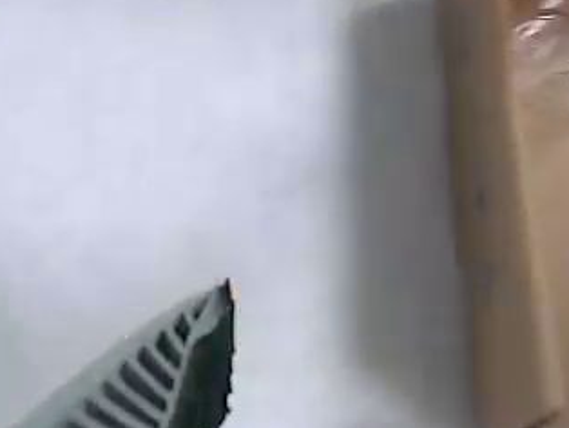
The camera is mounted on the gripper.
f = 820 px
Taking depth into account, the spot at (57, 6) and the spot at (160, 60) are 4 centimeters apart.
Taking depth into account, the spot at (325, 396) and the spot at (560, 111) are 12 centimeters apart.
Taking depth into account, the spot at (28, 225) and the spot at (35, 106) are 4 centimeters apart.
